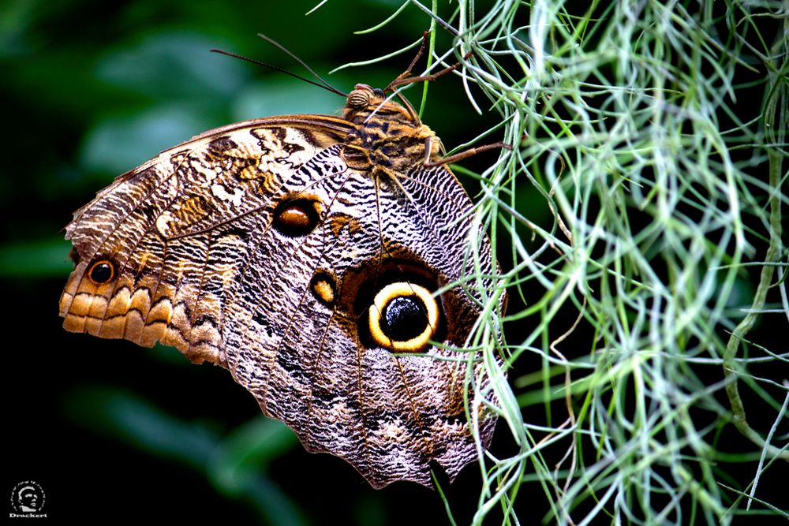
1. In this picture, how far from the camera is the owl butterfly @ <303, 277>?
It's roughly 268 millimetres from the lens.
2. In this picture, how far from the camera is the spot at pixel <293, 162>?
It's roughly 269 millimetres from the lens.
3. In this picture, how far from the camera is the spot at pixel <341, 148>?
It's roughly 271 millimetres from the lens.
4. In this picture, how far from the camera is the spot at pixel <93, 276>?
It's roughly 266 millimetres from the lens.
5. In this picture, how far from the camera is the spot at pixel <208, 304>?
It's roughly 266 millimetres from the lens.
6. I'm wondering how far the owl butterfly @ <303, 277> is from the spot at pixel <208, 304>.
Best guess: 23 millimetres.
